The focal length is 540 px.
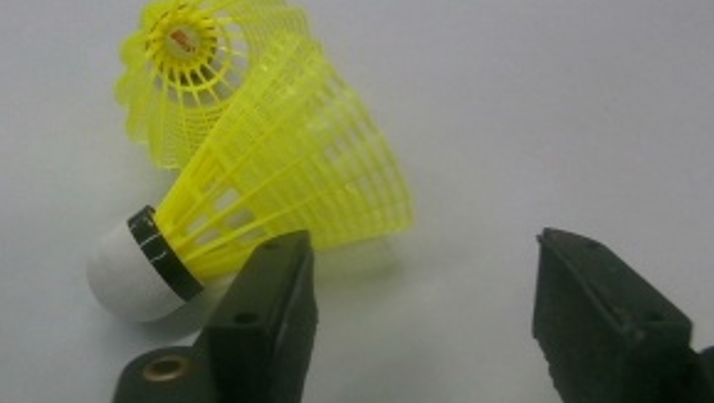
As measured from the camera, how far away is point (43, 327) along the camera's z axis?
0.144 metres

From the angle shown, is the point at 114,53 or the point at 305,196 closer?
the point at 305,196

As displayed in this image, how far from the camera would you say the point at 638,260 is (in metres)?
0.176

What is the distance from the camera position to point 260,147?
13.2cm

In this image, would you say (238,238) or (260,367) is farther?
(238,238)

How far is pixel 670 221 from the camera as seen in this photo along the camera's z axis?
0.622 ft

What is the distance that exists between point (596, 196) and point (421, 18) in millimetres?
126

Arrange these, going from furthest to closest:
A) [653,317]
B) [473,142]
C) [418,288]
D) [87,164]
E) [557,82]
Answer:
[557,82]
[473,142]
[87,164]
[418,288]
[653,317]

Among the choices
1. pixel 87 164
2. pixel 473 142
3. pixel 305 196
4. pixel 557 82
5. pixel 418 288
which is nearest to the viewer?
pixel 305 196

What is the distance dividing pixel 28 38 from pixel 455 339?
211 millimetres

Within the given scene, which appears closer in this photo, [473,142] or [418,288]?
[418,288]

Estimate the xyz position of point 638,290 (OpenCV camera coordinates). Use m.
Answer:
(0.036, 0.012, 0.067)

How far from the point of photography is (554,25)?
27.4 centimetres

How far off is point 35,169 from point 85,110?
0.105 ft

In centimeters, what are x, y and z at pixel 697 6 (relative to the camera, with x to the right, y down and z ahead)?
(19.3, -11.0, 30.3)

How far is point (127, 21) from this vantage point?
0.801 feet

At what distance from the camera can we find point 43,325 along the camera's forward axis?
0.145 meters

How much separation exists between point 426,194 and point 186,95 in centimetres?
9.7

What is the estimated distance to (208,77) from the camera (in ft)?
0.699

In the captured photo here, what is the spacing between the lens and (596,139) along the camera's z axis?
0.710 feet

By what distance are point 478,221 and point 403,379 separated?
6.4cm

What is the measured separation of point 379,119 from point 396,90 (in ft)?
0.069

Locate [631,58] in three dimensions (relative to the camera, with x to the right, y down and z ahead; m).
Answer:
(0.133, -0.069, 0.260)
